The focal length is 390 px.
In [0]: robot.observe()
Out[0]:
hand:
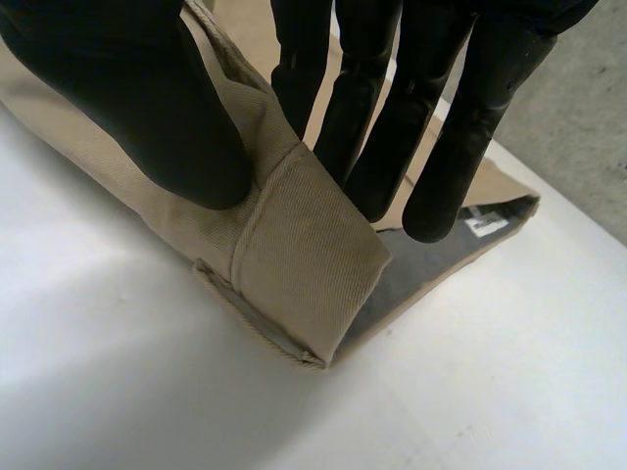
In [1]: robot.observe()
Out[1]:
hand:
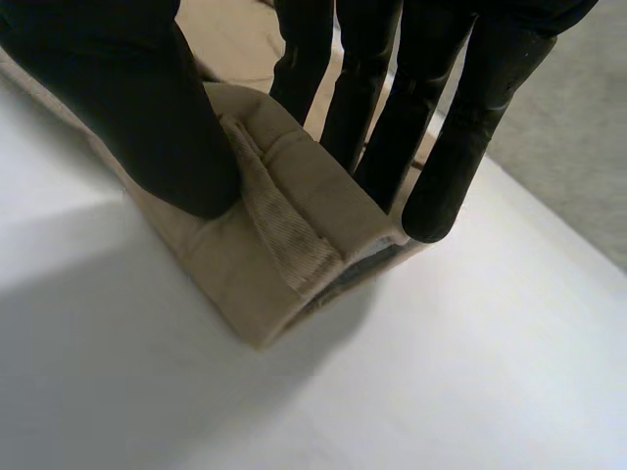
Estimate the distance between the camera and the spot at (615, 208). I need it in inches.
About 20 inches.

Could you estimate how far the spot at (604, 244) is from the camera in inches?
It's 21 inches away.

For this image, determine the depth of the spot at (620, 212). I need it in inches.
20 inches from the camera.

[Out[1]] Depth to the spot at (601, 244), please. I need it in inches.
Depth: 21 inches.

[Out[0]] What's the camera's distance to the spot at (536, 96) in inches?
About 23 inches from the camera.

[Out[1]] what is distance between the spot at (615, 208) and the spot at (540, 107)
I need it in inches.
Straight line: 7 inches.

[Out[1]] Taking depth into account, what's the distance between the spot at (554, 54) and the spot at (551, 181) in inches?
About 7 inches.

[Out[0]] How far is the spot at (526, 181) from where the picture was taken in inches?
Depth: 22 inches.

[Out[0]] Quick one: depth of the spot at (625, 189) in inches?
Estimated at 21 inches.

